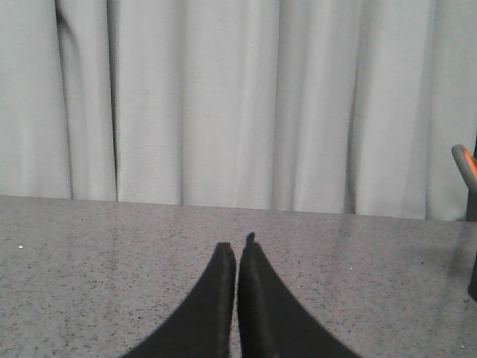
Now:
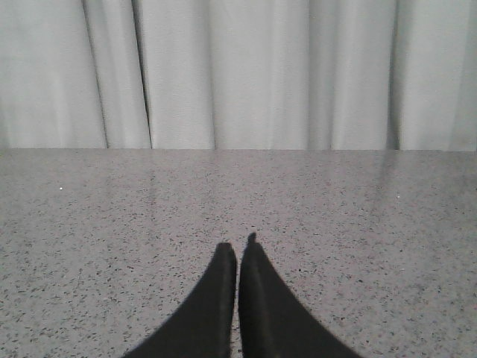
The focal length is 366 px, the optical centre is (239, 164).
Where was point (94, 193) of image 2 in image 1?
[54, 252]
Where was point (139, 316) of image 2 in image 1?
out of view
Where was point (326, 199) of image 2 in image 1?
[284, 267]
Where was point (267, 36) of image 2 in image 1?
[237, 101]
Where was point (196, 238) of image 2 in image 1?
[154, 309]
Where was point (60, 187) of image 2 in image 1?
[19, 243]
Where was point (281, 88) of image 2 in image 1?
[248, 150]
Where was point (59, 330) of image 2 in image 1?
out of view
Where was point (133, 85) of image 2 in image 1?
[104, 139]
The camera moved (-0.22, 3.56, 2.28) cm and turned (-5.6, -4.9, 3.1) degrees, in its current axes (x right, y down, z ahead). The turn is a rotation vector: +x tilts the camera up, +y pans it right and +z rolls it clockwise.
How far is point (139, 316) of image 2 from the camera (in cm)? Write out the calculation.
Match in image 1: out of view, so can't triangulate
Depth by eye ≈ 24.6 cm
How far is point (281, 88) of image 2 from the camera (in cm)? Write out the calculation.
Match in image 1: (248, 150)
Lens distortion: small
Without the rotation = (248, 150) rotated by (5.6, 4.9, -3.1) degrees = (278, 112)
Parallax in y = 112 - 88 = 24 px
Pixels from centre = 112 - 164 = -52 px
Depth = (focal length * move down - pixels from centre * move ahead) / parallax = (366 * 3.56 - (-52) * 2.28) / 24 = (1302.96 - (-118.56)) / 24 = 1421.52 / 24 = 59.2 cm
